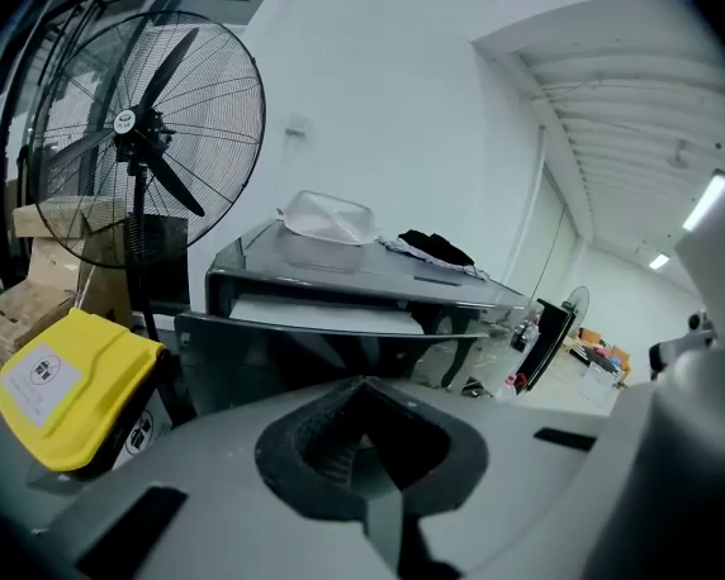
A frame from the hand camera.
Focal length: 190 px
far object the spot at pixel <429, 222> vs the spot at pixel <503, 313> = The spot at pixel <429, 222>
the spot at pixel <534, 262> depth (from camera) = 1780 millimetres
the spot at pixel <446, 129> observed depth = 835 millimetres
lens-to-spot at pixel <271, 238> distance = 260 millimetres
